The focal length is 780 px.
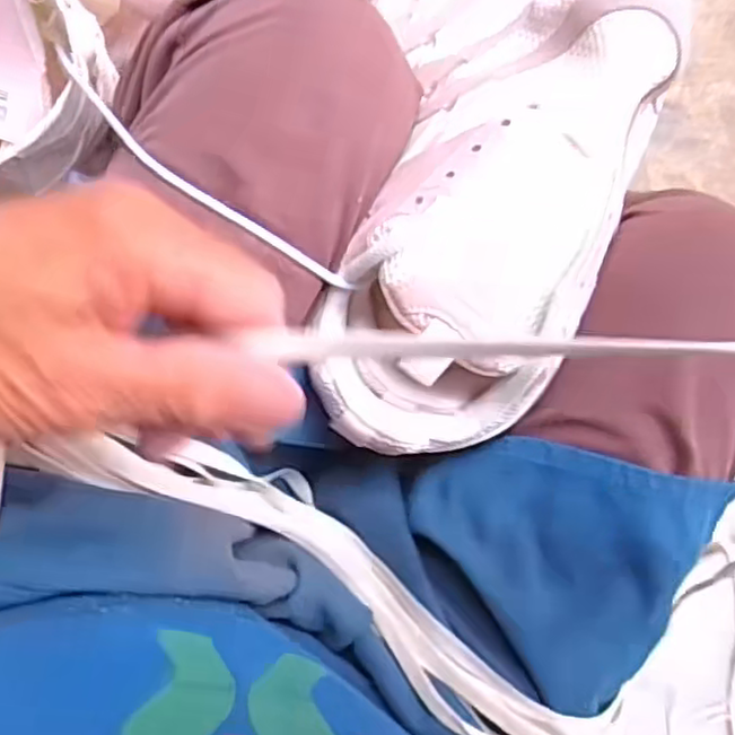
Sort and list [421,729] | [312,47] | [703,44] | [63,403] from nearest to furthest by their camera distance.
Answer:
[63,403] → [312,47] → [421,729] → [703,44]

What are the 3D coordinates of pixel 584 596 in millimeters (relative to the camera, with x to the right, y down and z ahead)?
(90, 95, 333)

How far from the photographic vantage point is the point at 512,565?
1.094ft

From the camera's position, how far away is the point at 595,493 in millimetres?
327

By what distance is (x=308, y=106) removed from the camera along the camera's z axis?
291 millimetres

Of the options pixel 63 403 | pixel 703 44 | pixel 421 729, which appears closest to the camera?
pixel 63 403

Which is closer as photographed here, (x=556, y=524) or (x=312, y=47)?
(x=312, y=47)

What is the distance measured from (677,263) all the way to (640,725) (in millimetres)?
617

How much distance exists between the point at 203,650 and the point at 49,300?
0.137 m

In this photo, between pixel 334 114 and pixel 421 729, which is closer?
pixel 334 114

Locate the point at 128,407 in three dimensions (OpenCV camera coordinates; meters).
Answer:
(-0.056, 0.009, 0.181)

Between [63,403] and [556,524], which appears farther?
[556,524]

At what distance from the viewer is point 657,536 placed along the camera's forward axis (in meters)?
0.327

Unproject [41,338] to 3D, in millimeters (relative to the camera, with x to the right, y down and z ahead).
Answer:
(-73, -7, 170)

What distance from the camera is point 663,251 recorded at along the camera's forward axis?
1.124 feet

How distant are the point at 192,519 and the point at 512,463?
13.7 centimetres

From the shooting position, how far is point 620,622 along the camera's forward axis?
33.5 cm

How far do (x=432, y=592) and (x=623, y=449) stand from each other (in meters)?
0.103

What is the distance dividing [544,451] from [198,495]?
146 mm

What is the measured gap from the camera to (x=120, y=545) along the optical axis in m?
0.302

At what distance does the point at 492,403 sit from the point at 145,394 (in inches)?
7.06

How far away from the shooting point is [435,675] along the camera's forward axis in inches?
13.05

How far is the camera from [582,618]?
334 mm
